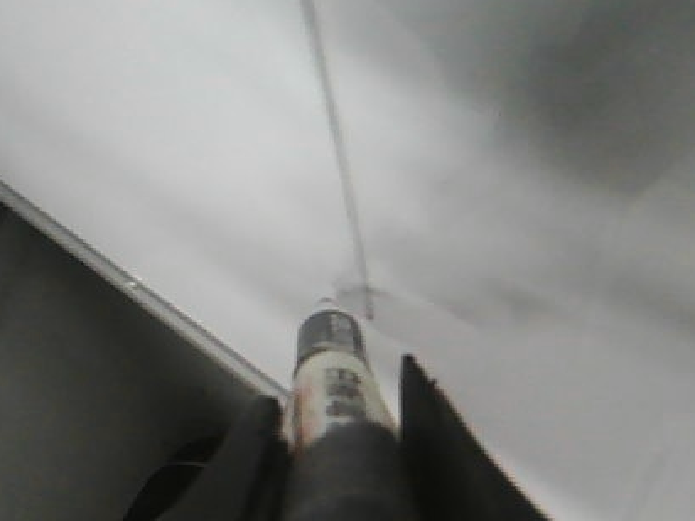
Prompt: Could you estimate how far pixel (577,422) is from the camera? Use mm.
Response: 185 millimetres.

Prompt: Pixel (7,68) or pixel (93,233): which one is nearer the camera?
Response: Pixel (7,68).

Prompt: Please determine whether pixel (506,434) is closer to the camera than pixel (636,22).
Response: No.

